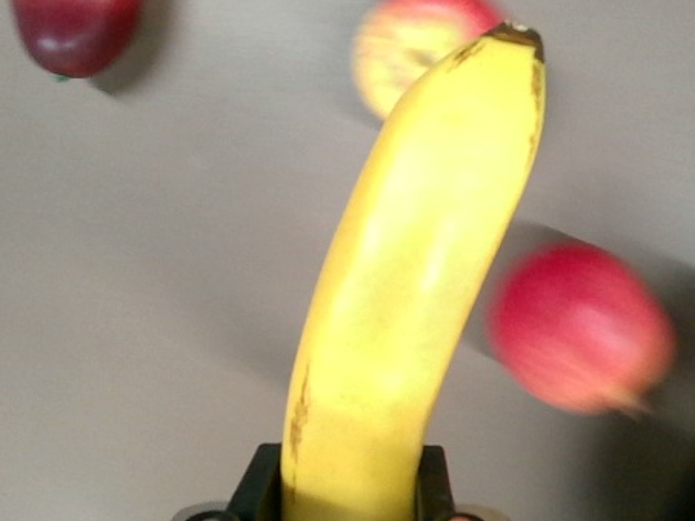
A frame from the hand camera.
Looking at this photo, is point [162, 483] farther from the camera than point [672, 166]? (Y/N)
Y
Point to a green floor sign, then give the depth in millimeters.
There isn't a green floor sign in this view.
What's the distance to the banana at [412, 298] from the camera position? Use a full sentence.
From the viewpoint of this photo, the banana at [412, 298] is 128 millimeters away.
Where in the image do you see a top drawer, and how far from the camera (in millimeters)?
I can't spot any top drawer.
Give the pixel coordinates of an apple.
[405, 28]
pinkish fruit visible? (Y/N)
Y
